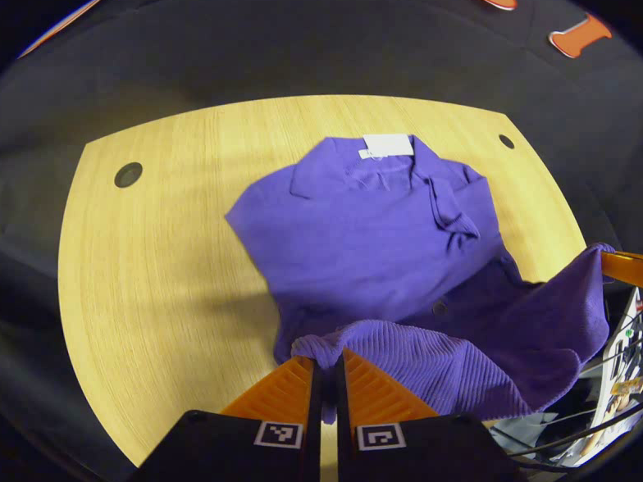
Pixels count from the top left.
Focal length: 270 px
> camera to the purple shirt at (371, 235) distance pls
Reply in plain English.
About 340mm from the camera.
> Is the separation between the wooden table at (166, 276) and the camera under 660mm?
yep
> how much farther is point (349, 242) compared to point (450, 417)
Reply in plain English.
Point (349, 242) sits 270mm further back.
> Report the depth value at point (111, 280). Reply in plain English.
265mm, roughly.
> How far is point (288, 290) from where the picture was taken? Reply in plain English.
300mm.
